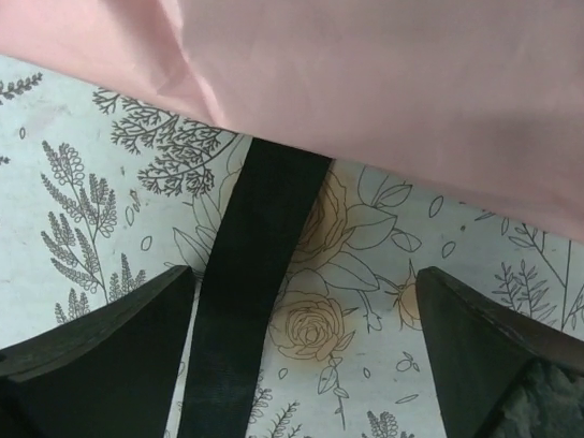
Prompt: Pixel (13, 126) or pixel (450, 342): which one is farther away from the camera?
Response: pixel (13, 126)

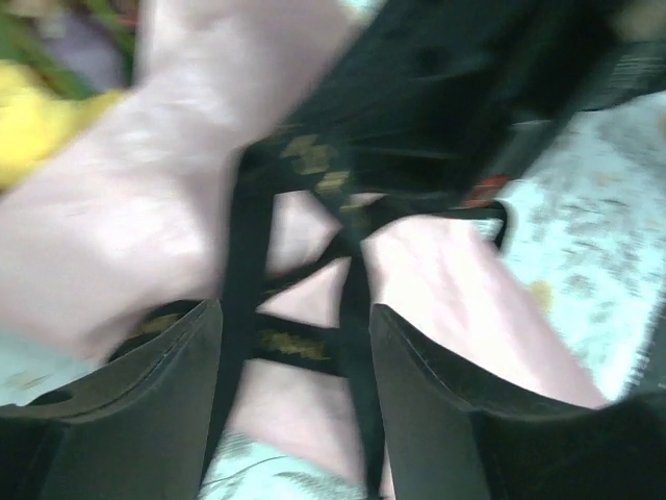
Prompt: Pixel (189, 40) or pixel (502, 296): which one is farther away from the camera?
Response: pixel (502, 296)

